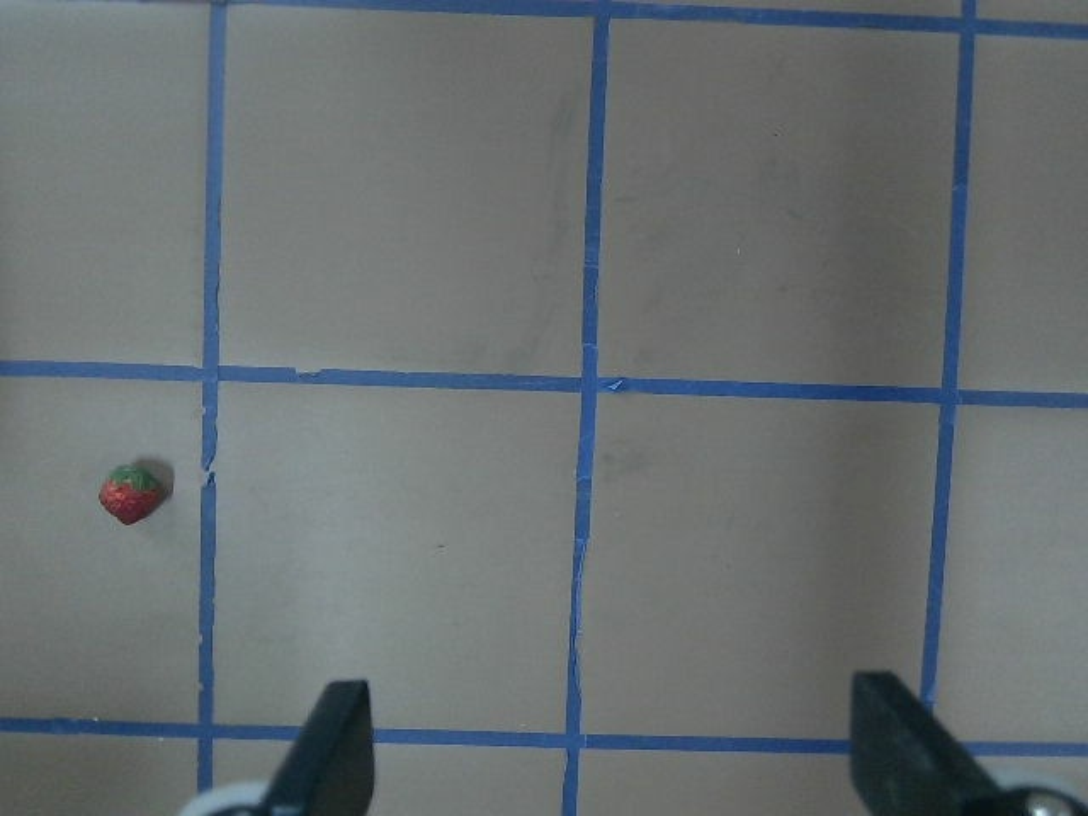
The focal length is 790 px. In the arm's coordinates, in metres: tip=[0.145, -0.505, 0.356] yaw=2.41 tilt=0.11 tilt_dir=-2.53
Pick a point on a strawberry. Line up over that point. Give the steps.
Strawberry: pixel (130, 493)
Where the gripper would land: (557, 502)
Offset right in the picture ≈ -0.261 m
Offset up in the picture ≈ 0.014 m
Picture right, in the arm's axes = (cos(yaw), sin(yaw)) = (cos(2.41), sin(2.41)) = (-0.744, 0.668)
Picture up, in the arm's axes = (-sin(yaw), cos(yaw)) = (-0.668, -0.744)
Move = offset right × picture right + offset up × picture up = -0.261 × (-0.744, 0.668) + 0.014 × (-0.668, -0.744) = (0.185, -0.185) m
New position = tip + move = (0.145, -0.505) + (0.185, -0.185) = (0.330, -0.690) m
Length of the move = √(0.185² + (-0.185)²) = 0.262 m
Lined up before moving (within 0.02 m)? 0.262 ≥ 0.02, so no
